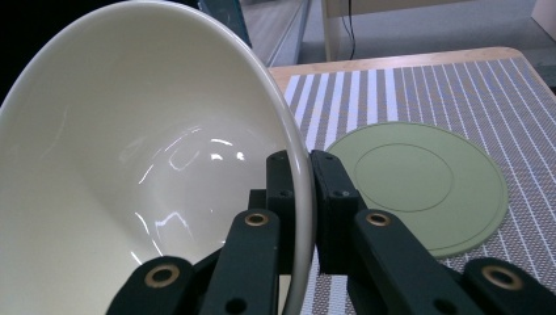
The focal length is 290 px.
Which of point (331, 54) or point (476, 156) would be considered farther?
point (331, 54)

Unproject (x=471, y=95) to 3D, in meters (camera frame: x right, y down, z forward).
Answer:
(0.226, -0.072, 0.329)

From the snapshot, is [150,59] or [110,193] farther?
[110,193]

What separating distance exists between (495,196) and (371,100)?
0.177 meters

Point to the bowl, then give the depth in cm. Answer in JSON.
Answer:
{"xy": [144, 177], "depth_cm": 17.0}

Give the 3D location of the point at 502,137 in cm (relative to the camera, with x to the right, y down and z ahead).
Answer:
(22.0, -2.0, 27.6)

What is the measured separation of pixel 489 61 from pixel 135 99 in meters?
0.424

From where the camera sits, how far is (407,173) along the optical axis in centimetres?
26.3

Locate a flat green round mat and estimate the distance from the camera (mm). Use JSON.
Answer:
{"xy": [425, 180], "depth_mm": 254}

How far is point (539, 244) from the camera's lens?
0.201 meters

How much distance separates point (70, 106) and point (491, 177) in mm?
310

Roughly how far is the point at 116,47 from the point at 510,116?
356mm

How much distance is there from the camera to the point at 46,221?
0.490ft

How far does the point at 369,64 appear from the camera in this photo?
1.400ft

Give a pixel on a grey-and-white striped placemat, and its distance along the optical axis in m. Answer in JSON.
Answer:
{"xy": [459, 92], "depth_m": 0.337}

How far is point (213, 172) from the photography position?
16.2 cm

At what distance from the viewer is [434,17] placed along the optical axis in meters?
1.930

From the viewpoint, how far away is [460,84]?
13.66 inches

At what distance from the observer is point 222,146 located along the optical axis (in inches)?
6.33

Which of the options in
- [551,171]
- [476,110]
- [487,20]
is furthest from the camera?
[487,20]
